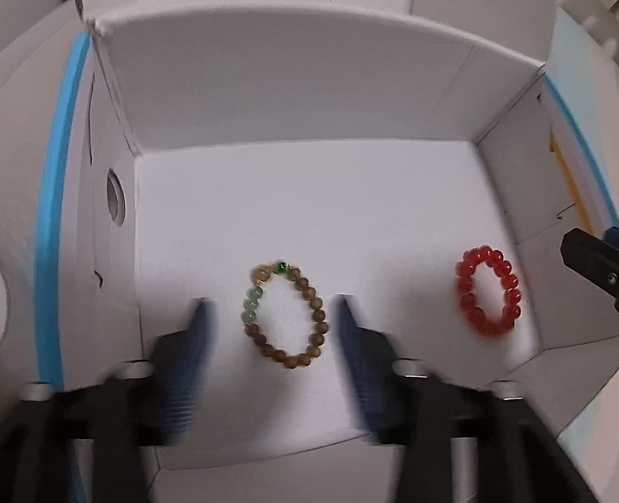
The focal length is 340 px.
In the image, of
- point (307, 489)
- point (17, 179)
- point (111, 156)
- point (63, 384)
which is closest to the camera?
point (63, 384)

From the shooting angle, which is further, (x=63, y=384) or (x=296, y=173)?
(x=296, y=173)

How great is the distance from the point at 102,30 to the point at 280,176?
6.31 inches

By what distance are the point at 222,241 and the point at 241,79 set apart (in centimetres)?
10.7

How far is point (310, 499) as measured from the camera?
0.13m

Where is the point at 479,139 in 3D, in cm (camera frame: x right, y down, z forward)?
(18.0, -11.2, 30.5)

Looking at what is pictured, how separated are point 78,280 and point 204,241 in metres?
0.12

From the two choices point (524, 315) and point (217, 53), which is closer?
point (217, 53)

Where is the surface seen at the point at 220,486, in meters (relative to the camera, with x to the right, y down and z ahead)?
(-0.044, 0.130, 0.148)

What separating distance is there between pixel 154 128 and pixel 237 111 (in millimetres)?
59

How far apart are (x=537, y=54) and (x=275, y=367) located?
1.089ft

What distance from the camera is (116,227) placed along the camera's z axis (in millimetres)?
171

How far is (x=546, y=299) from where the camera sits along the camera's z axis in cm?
25.5

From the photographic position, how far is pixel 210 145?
0.24m

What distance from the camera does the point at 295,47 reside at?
0.17 meters

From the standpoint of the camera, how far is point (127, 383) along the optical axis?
0.230ft

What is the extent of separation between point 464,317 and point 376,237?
9.9 centimetres

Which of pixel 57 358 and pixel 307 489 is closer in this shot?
pixel 57 358

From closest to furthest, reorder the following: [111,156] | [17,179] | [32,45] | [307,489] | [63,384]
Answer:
[63,384]
[307,489]
[111,156]
[17,179]
[32,45]

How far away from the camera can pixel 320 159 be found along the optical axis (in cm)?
25.9

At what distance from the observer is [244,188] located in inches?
9.25

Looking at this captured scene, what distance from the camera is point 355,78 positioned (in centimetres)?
20.3

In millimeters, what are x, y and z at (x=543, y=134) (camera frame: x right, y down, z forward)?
(208, -95, 229)
